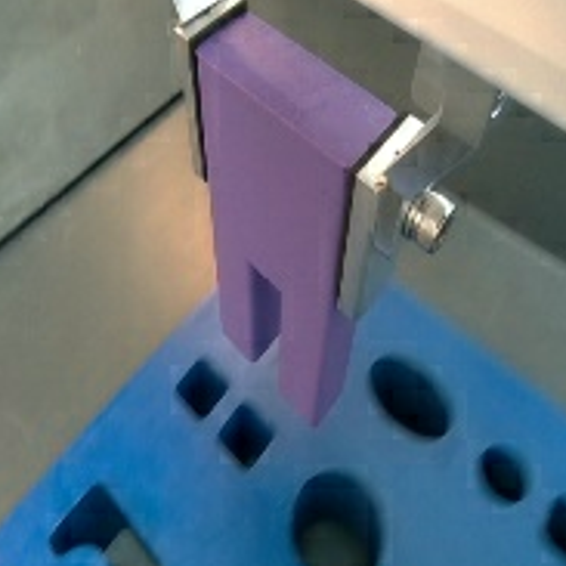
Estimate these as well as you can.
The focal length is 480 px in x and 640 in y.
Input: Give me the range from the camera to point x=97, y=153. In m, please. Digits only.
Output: 0.422
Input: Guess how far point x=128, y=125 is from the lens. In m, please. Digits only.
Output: 0.442
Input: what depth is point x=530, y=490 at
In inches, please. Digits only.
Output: 8.9
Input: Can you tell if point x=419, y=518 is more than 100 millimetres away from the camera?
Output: yes
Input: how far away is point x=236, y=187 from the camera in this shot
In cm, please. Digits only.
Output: 14.5
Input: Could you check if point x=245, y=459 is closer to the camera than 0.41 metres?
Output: yes
